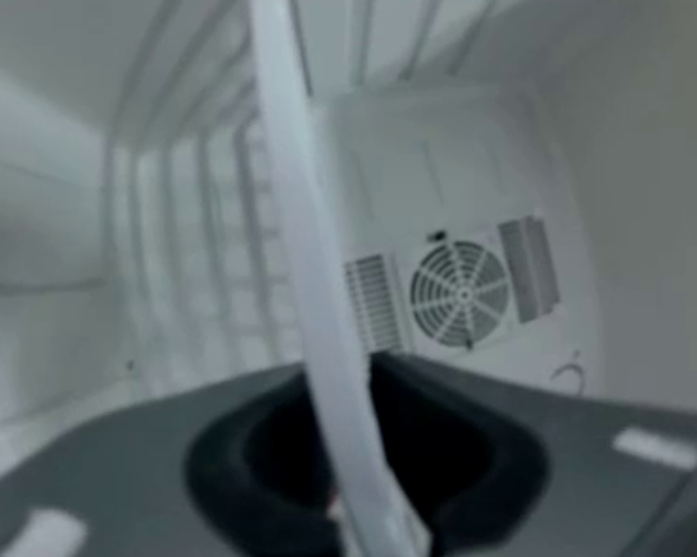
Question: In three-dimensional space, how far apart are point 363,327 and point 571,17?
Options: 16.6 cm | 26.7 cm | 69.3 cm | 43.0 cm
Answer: 26.7 cm

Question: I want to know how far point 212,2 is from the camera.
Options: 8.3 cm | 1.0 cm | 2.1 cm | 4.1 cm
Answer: 8.3 cm

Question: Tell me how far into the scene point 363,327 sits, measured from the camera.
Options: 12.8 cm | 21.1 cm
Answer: 21.1 cm

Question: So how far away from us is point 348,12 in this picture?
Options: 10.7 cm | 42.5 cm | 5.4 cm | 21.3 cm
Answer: 10.7 cm

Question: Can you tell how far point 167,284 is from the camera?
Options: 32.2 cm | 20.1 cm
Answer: 20.1 cm

